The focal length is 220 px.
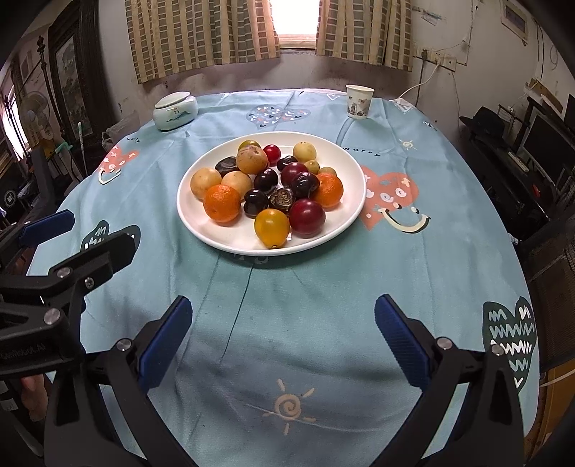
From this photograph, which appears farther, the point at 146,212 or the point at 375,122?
the point at 375,122

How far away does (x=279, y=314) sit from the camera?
0.20 meters

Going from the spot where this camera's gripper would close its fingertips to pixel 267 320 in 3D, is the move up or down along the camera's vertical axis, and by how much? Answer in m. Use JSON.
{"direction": "down", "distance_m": 0.046}

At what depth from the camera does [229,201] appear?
0.811 feet

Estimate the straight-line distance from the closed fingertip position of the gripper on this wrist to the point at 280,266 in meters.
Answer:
0.11

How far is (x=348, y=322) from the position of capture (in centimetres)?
19.6

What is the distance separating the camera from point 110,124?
3.674 ft

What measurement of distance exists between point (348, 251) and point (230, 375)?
0.18 meters

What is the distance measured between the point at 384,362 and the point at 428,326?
0.06 metres

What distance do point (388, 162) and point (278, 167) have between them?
0.20 meters

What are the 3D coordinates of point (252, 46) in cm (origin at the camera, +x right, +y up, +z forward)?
(-15.3, 89.7, 75.6)

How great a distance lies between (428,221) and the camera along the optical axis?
0.868ft

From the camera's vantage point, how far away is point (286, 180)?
11.29 inches

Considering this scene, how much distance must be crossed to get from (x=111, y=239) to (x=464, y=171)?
0.53 meters

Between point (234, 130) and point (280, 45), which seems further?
point (280, 45)

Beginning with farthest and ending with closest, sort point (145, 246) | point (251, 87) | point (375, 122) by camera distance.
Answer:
point (251, 87)
point (375, 122)
point (145, 246)

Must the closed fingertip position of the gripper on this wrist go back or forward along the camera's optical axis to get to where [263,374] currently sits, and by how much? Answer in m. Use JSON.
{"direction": "forward", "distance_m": 0.038}

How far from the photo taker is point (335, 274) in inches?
9.05

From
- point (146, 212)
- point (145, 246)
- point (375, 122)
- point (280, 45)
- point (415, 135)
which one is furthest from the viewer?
point (280, 45)

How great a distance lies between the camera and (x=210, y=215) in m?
0.26

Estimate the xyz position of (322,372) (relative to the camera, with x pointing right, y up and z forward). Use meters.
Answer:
(0.033, -0.122, 0.167)

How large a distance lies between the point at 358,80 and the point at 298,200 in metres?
1.09

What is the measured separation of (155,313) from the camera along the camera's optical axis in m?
0.20

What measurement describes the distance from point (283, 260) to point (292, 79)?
1.13 meters

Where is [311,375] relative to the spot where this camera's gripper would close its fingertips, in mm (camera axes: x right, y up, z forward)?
(23, -87, 36)

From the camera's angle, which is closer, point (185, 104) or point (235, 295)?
point (235, 295)

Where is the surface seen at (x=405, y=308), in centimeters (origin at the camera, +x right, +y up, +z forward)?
(12.6, -7.6, 19.7)
